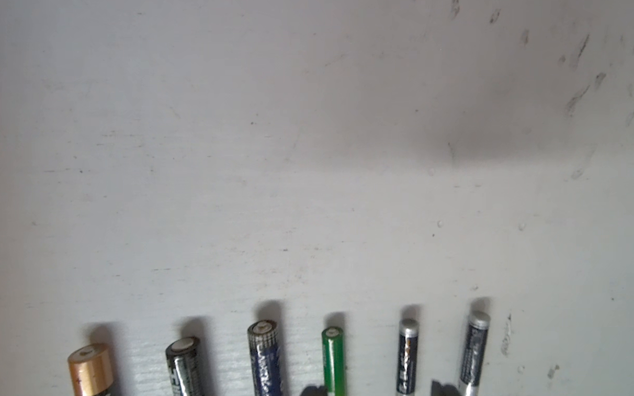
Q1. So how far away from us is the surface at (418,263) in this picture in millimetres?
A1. 161 mm

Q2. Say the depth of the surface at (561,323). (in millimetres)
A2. 161 mm

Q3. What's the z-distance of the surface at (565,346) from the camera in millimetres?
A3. 163 mm

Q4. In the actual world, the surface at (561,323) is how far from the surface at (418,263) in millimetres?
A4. 82 mm

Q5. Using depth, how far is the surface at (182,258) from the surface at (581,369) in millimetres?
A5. 206 mm

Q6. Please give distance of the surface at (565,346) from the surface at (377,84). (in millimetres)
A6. 156 mm

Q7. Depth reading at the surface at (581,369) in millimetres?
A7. 164 mm

